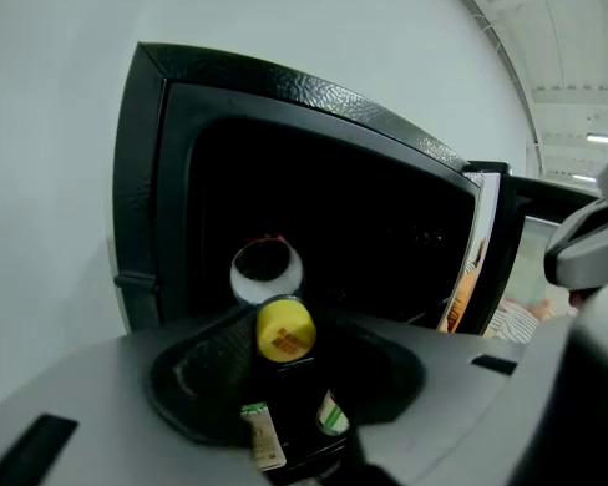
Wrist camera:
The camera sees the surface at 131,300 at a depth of 7.2 centimetres.
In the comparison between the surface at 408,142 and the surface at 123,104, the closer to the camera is the surface at 123,104.
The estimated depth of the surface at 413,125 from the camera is 11.7 centimetres.
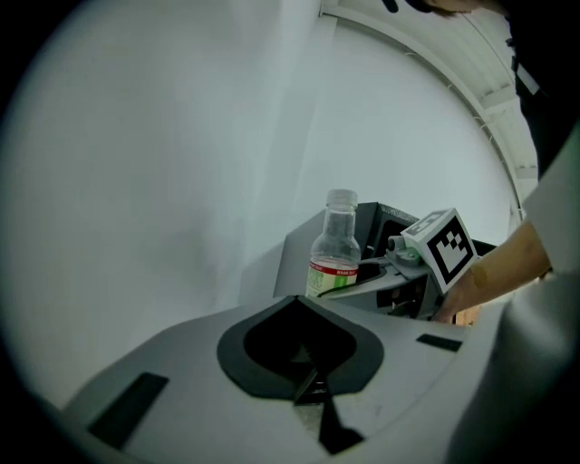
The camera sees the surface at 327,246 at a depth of 16.2 centimetres.
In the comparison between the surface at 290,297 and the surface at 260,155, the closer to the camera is the surface at 290,297.
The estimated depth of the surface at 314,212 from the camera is 63.7 centimetres.
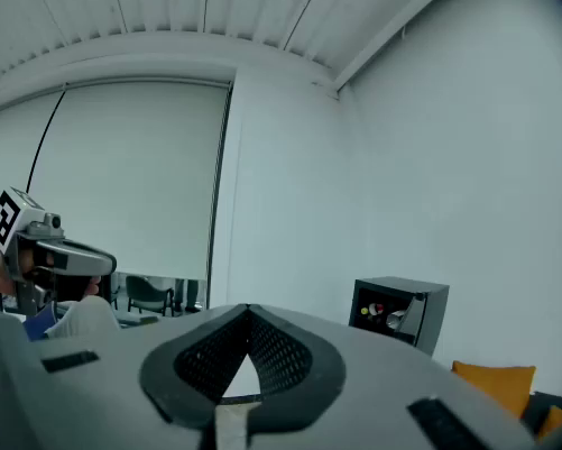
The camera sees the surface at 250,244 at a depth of 101.3 centimetres.
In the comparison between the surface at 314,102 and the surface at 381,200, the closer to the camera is the surface at 381,200.
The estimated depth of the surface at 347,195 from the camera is 135.5 centimetres.
